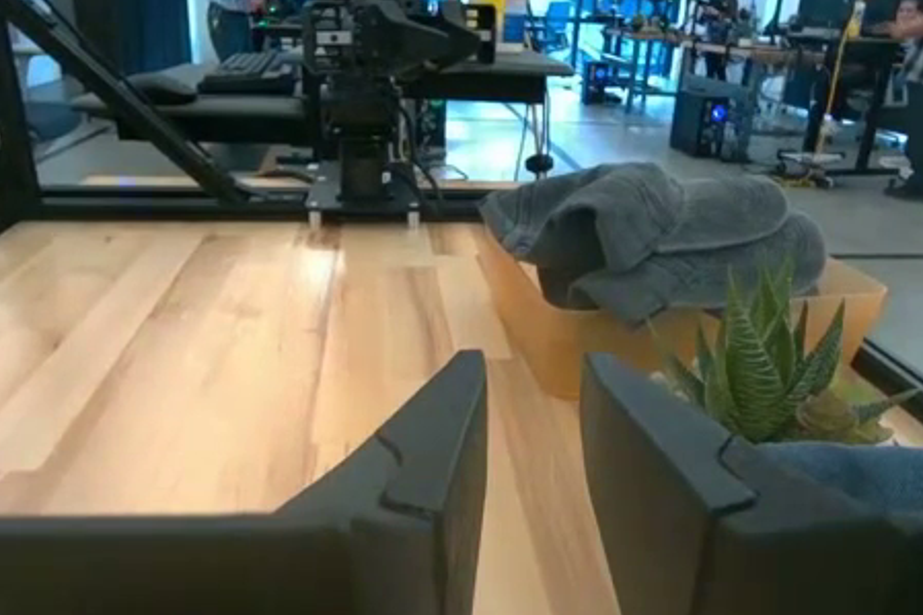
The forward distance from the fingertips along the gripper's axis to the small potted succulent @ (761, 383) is 5.9 in.
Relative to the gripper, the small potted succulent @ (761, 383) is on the right.
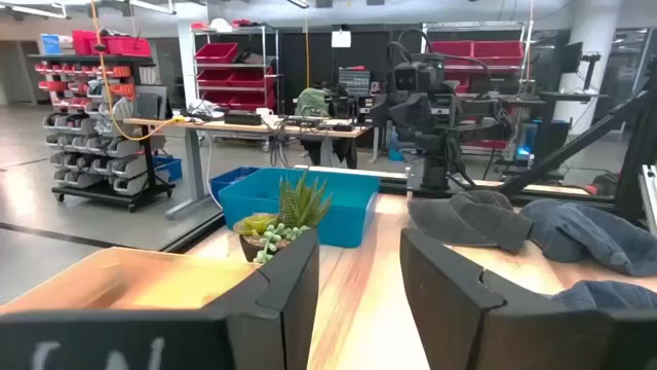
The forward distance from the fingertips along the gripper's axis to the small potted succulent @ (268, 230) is 10.5 in.
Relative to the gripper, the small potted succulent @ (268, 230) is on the left.
